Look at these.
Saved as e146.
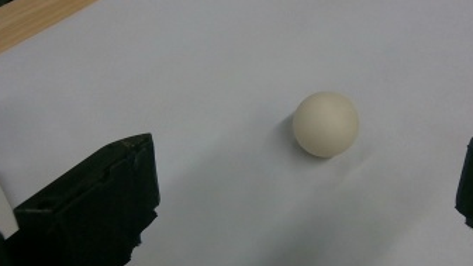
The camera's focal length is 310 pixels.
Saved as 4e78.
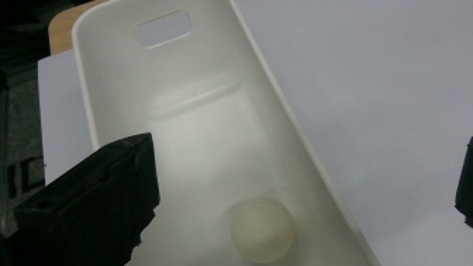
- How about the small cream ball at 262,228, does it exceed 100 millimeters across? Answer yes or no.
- no
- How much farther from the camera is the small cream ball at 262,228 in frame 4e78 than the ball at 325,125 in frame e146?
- 34 millimeters
